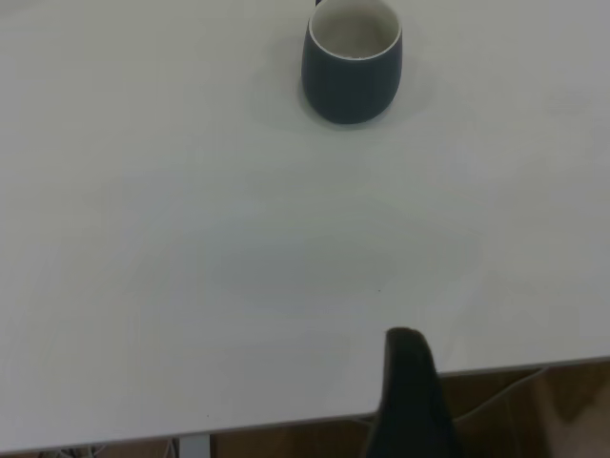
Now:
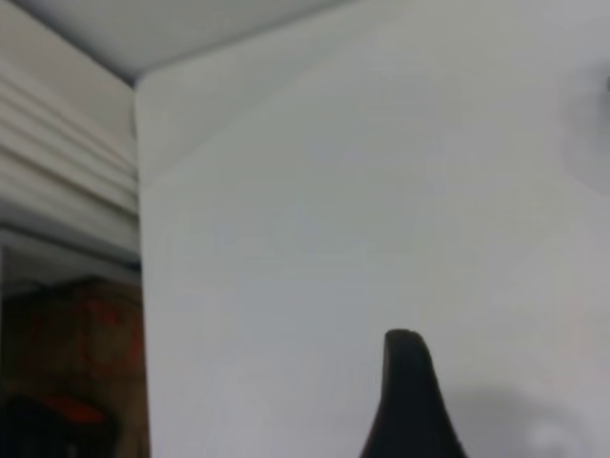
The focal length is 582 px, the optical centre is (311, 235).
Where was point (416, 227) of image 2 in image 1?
[262, 105]
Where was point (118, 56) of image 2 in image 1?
out of view
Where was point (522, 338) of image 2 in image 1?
[353, 216]
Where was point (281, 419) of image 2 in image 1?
[64, 279]
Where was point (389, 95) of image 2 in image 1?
out of view
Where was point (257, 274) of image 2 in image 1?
[72, 127]
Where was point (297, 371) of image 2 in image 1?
[98, 230]
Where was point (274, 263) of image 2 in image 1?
[96, 119]
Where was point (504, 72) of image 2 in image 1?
out of view
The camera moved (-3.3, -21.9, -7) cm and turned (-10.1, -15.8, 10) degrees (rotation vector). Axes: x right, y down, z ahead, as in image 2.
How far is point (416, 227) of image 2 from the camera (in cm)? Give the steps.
Same point in image 1: (262, 105)
Lens distortion: small
Corrected for the turn = (262, 105) rotated by (10.1, 15.8, -10) degrees = (392, -13)
Shift in y = -13 - 227 = -240 px
Pixels from centre = -13 - 235 = -248 px
Depth = (focal length * move down - pixels from centre * move ahead) / shift = (582 * (-21.9) - (-248) * (-7)) / (-240) = (-12745.8 - 1736) / (-240) = -14481.8 / (-240) = 60.3 cm
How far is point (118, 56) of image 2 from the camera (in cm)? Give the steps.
Same point in image 1: out of view, so can't triangulate
Depth: about 75.7 cm
